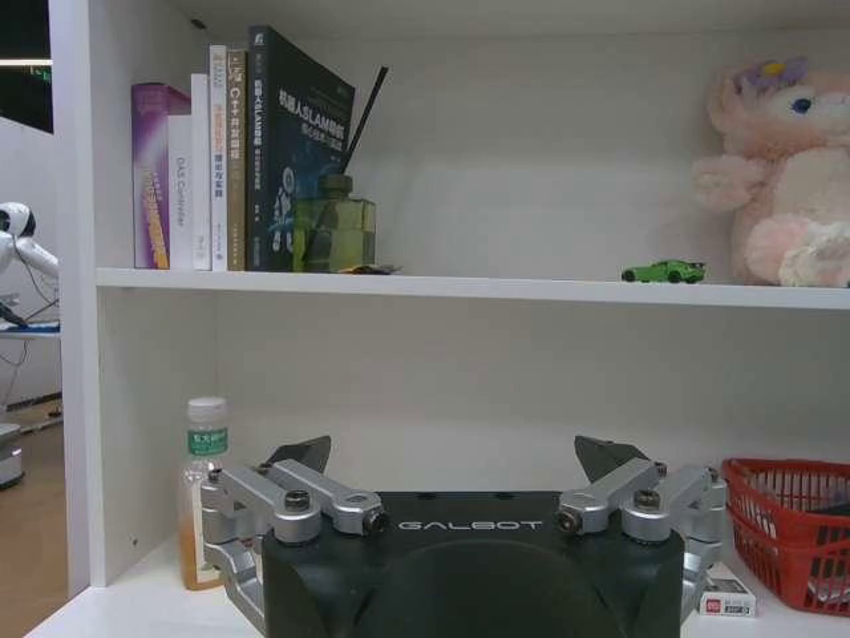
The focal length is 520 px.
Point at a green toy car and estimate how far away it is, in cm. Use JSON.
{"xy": [664, 273], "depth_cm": 52.8}
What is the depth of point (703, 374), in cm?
70.2
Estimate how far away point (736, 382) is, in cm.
69.8
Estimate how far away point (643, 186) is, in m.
0.688
